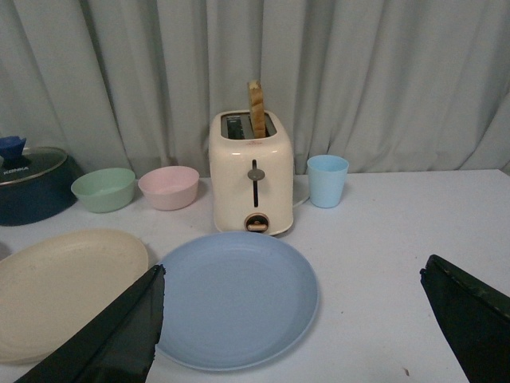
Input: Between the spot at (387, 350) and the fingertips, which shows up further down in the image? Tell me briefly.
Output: In the image, the spot at (387, 350) appears further down.
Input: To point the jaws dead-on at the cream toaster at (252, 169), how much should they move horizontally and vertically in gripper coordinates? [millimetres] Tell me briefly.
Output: Go 14 mm left and 126 mm down.
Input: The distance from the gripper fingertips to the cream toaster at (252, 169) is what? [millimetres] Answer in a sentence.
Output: Distance from the claw tips to the cream toaster at (252, 169) is estimated at 359 mm.
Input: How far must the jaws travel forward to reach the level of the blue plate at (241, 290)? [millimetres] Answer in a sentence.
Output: The forward distance from the fingertips along the tool axis to the blue plate at (241, 290) is 234 mm.
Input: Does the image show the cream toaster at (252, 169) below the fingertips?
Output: No.
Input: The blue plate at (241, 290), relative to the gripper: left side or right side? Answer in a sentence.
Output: The lateral correction needed for the blue plate at (241, 290) is to the left.
